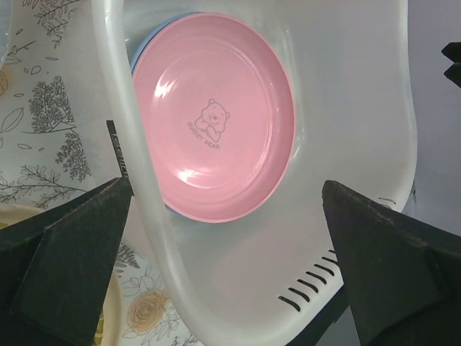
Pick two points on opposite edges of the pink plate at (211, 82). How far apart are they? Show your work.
Actual size ≈ 20.0 cm
Opposite edges: (193, 14), (244, 215)
Size in pixels = √((244 - 193)² + (215 - 14)²) = 207 px
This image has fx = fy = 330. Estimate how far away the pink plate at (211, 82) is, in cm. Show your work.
Distance from the camera = focal length · actual size / size in pixels = 330 · 20.0 / 207 = 31.9 cm
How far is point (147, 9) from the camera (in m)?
0.296
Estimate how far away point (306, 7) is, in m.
0.391
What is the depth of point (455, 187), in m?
0.733
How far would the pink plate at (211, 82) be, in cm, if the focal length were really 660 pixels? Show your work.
Distance from the camera = focal length · actual size / size in pixels = 660 · 20.0 / 207 = 63.8 cm
